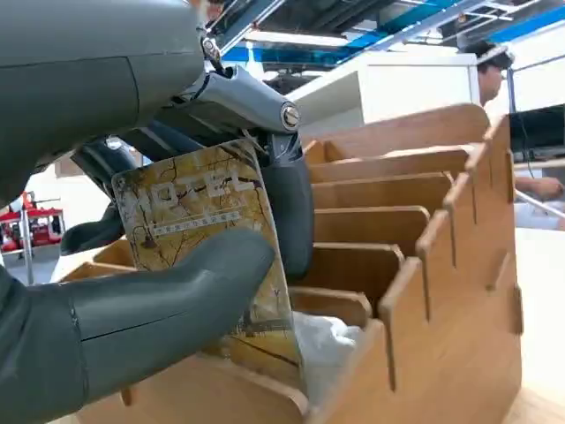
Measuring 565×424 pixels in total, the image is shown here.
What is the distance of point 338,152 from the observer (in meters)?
0.259

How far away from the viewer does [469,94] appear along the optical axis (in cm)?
45.1

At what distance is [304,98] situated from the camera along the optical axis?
0.551m

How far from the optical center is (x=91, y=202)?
49.62 inches

